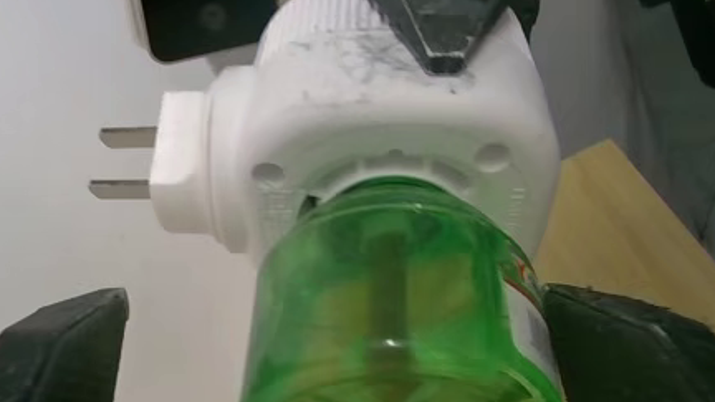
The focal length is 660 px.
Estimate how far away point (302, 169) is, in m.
0.102
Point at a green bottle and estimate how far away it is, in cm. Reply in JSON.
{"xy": [403, 378], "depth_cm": 8.3}
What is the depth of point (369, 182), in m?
0.100
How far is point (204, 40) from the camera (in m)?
0.182
